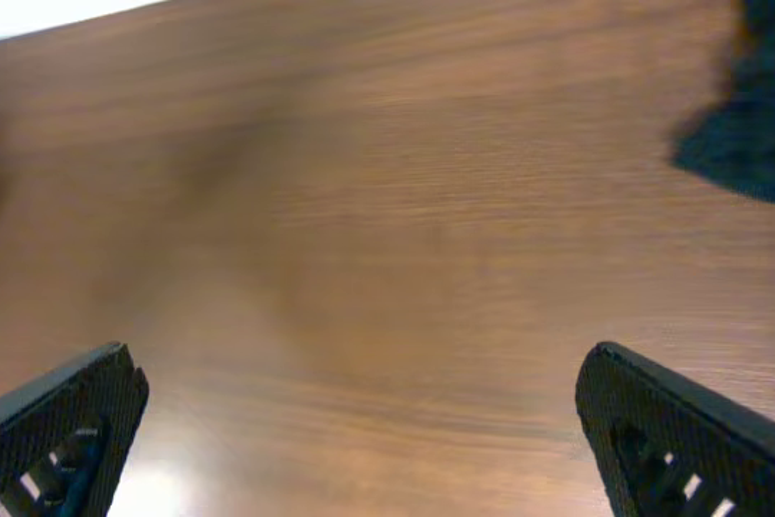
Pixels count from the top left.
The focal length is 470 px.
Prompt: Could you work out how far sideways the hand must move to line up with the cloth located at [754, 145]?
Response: 26.5 centimetres to the right

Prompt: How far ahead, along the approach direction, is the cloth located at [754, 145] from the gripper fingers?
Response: 24.5 centimetres

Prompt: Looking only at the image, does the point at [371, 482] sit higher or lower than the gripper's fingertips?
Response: lower

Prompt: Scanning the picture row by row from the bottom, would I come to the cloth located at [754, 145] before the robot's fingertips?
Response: no

